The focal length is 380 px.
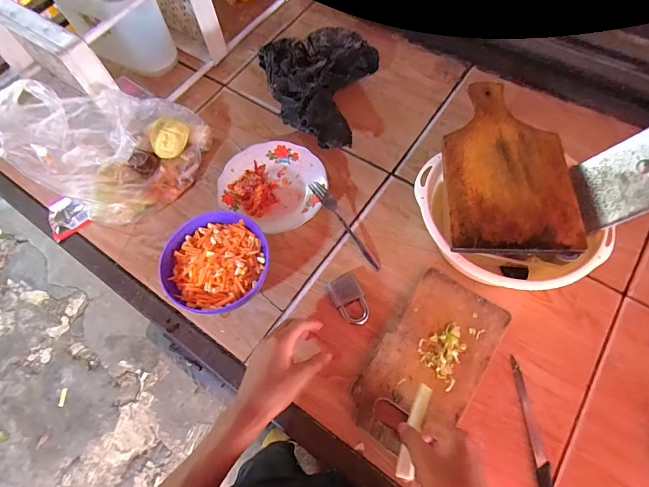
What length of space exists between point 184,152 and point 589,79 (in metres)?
0.773

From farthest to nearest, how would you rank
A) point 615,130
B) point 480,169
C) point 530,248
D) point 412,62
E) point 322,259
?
1. point 412,62
2. point 615,130
3. point 322,259
4. point 480,169
5. point 530,248

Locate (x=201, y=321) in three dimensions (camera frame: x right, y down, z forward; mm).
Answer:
(-186, 118, 575)

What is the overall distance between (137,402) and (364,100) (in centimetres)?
128.0

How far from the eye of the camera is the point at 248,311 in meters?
0.581

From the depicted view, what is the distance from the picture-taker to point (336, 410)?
50.8cm

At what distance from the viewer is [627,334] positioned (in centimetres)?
53.6

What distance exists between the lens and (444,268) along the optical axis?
0.582m

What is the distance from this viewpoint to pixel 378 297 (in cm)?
57.1

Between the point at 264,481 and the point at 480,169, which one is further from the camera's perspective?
the point at 480,169

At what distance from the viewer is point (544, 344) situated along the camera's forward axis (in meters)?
0.540

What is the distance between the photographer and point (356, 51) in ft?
2.412

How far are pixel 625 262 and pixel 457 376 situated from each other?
33.7cm

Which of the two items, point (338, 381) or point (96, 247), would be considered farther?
point (96, 247)

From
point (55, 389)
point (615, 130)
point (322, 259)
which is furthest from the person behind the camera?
point (55, 389)

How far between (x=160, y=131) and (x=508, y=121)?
56.2cm

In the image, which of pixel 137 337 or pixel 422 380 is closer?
pixel 422 380

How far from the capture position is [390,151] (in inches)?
27.83

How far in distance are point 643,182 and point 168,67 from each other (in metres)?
0.885

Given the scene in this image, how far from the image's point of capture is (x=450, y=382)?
1.646 feet

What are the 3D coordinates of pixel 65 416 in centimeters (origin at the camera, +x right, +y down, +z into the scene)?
(-91.8, 61.4, 134.8)

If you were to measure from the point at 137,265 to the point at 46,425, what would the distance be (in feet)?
3.768

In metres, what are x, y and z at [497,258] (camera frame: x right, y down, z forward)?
(0.265, 0.023, 0.583)
